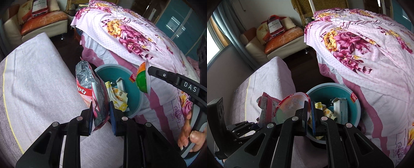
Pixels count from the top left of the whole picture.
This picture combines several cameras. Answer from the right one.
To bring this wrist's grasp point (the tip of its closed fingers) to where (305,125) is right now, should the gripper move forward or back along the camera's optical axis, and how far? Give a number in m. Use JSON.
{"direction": "back", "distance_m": 0.056}

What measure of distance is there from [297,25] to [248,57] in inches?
44.82

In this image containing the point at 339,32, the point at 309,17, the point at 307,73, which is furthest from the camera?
the point at 309,17

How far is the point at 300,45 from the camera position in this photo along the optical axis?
1.07 m

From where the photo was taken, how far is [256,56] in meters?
0.92

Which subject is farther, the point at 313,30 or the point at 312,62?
the point at 312,62

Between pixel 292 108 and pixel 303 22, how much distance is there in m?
1.64

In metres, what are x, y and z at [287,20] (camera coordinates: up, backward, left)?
(1.166, -1.095, 0.393)

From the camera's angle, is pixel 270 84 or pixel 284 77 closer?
pixel 270 84

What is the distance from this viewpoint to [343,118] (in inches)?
11.07

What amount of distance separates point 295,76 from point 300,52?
1.557 feet

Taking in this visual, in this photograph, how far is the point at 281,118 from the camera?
125mm

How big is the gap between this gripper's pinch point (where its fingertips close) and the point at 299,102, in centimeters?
1.7

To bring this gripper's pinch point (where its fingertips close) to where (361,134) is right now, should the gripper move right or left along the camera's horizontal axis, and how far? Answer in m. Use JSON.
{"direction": "right", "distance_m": 0.046}

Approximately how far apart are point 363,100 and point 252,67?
1.35 meters

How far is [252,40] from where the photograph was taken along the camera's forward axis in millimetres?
830

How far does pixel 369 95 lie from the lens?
200 millimetres

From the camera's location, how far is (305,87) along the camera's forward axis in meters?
0.96

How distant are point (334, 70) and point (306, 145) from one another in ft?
1.42

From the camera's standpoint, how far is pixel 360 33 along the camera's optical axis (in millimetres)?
238

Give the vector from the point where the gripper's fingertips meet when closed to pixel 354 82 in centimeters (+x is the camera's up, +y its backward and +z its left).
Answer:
(3.9, -9.9, -14.6)

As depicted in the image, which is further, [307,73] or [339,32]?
[307,73]

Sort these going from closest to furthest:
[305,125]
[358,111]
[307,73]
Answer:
[305,125] → [358,111] → [307,73]

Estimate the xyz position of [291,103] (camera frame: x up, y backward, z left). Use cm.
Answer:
(-3.6, -13.2, 3.0)

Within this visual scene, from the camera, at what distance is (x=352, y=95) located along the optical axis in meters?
0.26

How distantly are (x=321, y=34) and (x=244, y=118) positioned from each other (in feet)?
2.00

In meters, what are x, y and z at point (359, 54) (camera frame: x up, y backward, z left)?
(0.094, -0.208, -0.164)
